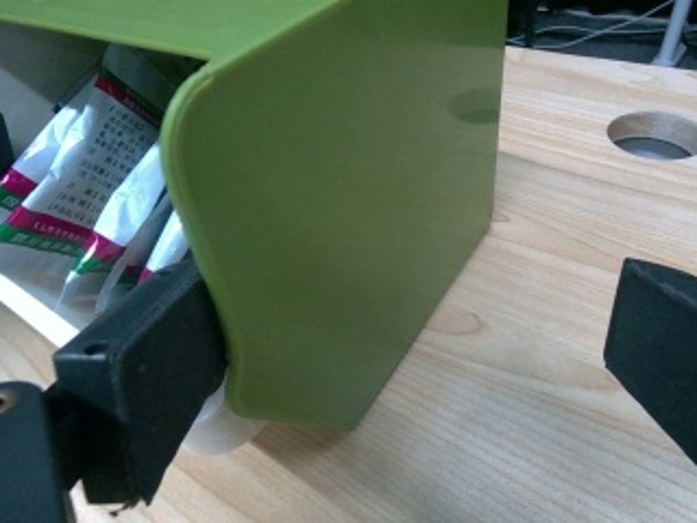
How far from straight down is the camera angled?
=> 45 deg
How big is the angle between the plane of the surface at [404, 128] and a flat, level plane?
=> 89 deg
